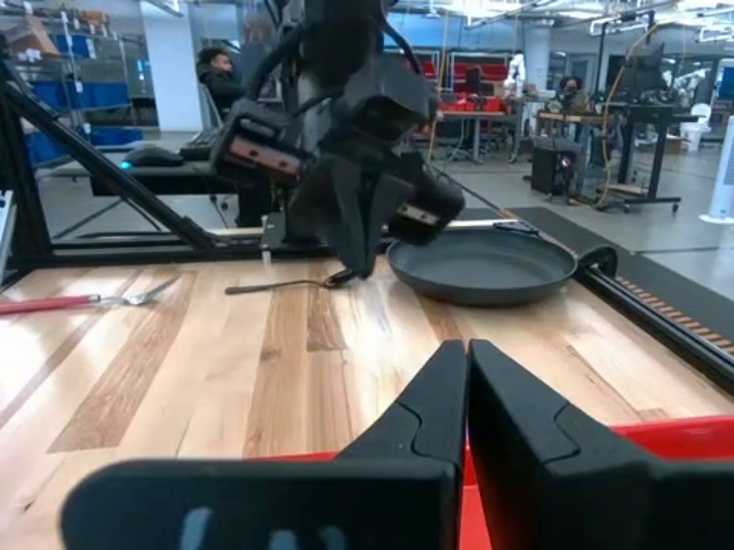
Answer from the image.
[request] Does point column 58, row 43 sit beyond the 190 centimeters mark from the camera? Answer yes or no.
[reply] yes
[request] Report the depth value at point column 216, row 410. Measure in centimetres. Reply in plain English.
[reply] Roughly 40.0 centimeters.
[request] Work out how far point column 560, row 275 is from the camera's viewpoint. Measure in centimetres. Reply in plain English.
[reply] Maybe 60.3 centimeters.
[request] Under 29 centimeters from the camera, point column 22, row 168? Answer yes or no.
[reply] no
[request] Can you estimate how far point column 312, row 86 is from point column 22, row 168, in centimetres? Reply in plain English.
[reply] roughly 49.6 centimeters
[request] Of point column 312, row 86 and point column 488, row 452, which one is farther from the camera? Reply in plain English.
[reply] The more distant is point column 312, row 86.
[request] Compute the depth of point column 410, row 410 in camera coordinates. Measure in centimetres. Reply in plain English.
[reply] About 7.3 centimeters from the camera.
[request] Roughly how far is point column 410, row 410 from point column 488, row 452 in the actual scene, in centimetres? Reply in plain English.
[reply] It comes to 2.0 centimeters.
